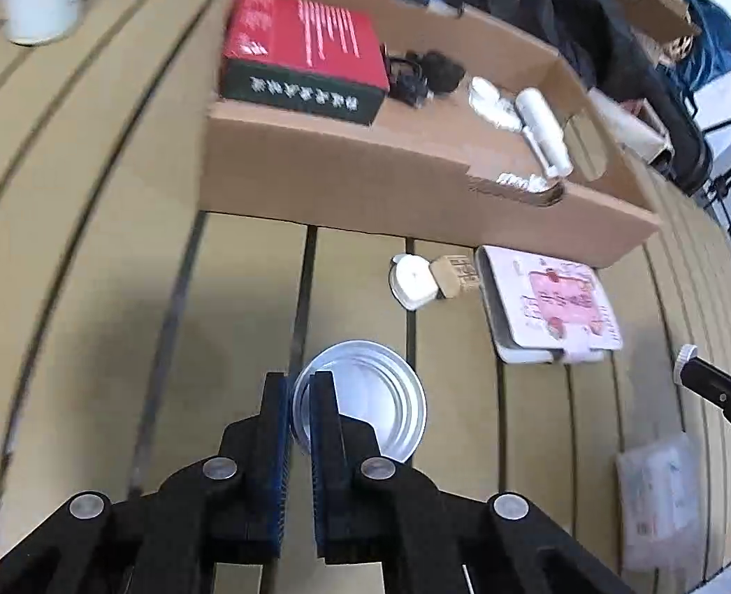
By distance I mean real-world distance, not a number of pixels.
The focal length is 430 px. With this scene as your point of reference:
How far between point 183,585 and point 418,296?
0.192 metres

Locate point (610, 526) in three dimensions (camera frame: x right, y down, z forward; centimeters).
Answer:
(16.9, 15.1, 22.2)

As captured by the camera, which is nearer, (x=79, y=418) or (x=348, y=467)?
(x=348, y=467)

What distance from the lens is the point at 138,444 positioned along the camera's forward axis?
149mm

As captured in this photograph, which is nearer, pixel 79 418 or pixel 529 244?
pixel 79 418

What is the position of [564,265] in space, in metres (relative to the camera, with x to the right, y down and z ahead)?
(0.140, -0.020, 0.278)

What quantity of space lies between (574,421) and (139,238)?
272mm

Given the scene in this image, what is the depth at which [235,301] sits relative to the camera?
19.2 centimetres

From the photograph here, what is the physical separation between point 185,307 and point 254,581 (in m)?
0.125

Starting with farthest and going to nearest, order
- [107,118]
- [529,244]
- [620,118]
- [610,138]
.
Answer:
[620,118]
[610,138]
[529,244]
[107,118]

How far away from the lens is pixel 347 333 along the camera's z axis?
0.685 feet

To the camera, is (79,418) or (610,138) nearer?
(79,418)

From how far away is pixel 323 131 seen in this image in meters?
0.169

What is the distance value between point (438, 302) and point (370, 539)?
0.178 m

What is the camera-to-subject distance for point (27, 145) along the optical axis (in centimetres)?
17.7

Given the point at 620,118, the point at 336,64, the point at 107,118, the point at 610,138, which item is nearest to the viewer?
the point at 107,118

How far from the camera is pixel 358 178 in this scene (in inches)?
7.79

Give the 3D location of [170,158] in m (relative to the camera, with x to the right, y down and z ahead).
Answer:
(-0.106, -0.077, 0.211)

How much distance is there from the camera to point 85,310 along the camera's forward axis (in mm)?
161

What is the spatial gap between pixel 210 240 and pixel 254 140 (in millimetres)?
59

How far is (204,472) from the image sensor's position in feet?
0.234

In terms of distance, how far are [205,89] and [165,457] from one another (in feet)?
0.733

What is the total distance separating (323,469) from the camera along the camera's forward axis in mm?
78
